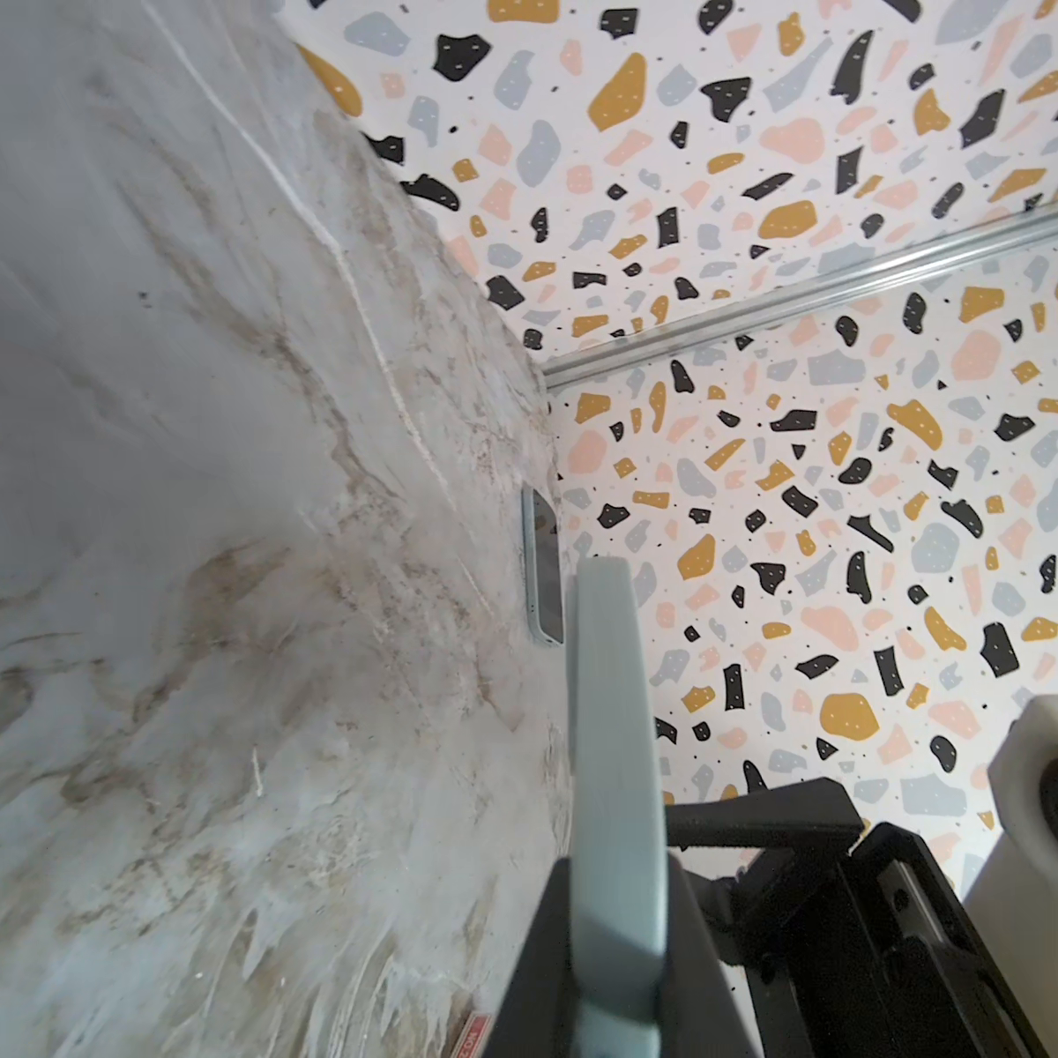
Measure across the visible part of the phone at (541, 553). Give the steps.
True size ≈ 15.0 cm
Edge pixels: (538, 493), (547, 643)
Size in pixels = √((547 - 538)² + (643 - 493)²) = 150 px
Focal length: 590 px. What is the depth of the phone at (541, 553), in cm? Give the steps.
Distance = focal length × true size / size in pixels = 590 × 15.0 / 150 = 59.0 cm
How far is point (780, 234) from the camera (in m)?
0.671
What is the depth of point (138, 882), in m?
0.191
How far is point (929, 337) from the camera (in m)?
0.747
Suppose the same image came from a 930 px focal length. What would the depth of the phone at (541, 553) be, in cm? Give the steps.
Distance = focal length × true size / size in pixels = 930 × 15.0 / 150 = 93.0 cm
